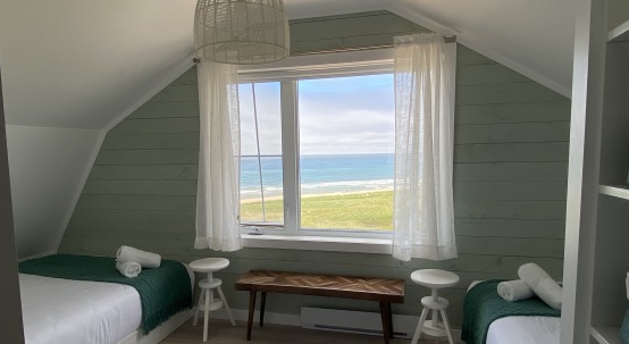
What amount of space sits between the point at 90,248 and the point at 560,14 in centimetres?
374

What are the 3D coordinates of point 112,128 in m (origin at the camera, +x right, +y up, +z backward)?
(-1.69, 0.36, -3.20)

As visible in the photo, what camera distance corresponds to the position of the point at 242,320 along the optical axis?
3049 mm

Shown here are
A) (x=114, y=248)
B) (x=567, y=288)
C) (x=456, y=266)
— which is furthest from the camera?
(x=114, y=248)

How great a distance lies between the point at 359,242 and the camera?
281cm

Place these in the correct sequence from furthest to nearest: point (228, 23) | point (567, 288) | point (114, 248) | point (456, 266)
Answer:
point (114, 248) → point (456, 266) → point (228, 23) → point (567, 288)

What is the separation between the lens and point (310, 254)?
9.59 feet

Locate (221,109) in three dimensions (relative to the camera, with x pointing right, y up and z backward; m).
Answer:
(-0.68, 0.46, -2.82)

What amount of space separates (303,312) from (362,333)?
455 mm

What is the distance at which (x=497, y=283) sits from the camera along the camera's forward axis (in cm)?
246

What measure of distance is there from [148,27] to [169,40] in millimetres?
260

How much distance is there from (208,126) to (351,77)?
1.13m

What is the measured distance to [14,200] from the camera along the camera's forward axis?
281 centimetres

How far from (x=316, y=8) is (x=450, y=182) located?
1490mm

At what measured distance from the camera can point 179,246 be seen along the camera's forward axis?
3158mm

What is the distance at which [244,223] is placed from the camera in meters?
3.18

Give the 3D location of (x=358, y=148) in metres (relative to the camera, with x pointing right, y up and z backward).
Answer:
(0.33, 0.18, -2.94)

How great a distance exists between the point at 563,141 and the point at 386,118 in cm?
113

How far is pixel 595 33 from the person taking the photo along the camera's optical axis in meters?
0.94

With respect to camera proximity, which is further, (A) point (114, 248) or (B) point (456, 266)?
(A) point (114, 248)

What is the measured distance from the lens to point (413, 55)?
2540 millimetres
